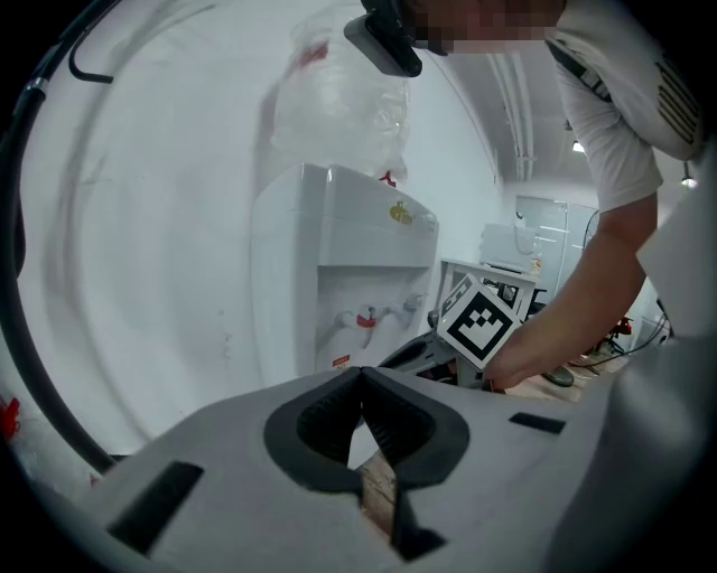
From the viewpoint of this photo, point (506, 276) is 78cm away.
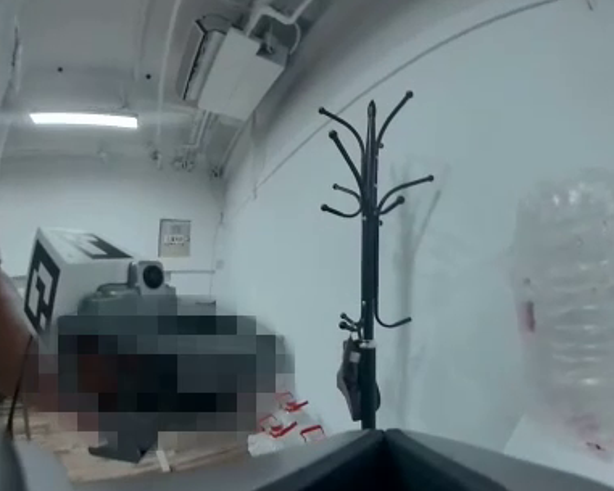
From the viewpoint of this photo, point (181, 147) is 396cm away.
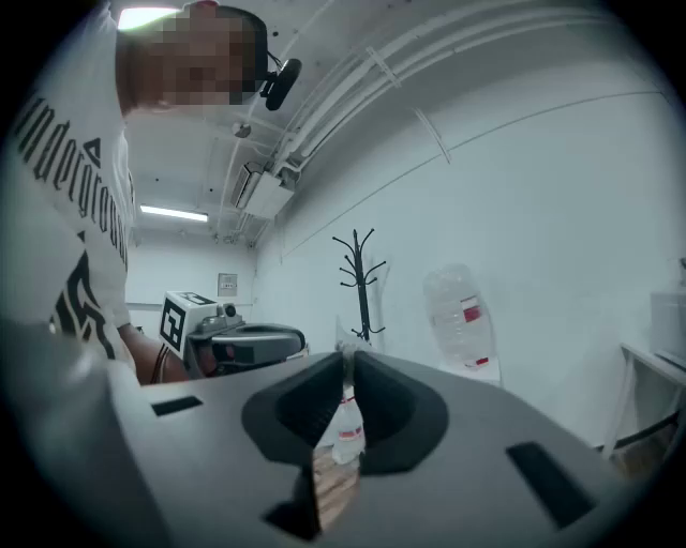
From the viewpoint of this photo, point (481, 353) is 57cm away.
